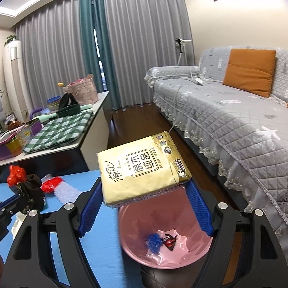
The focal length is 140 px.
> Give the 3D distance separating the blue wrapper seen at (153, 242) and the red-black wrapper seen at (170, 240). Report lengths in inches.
Around 2.5 in.
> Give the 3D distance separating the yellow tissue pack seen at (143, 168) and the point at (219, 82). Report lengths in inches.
Around 56.1 in.
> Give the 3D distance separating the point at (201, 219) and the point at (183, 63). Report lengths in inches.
Around 89.3 in.
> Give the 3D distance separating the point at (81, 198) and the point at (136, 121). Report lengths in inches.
Around 60.1 in.
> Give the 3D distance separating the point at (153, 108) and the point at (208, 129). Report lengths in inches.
Around 55.7 in.
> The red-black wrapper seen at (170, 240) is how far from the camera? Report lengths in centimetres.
Around 42.5 cm.
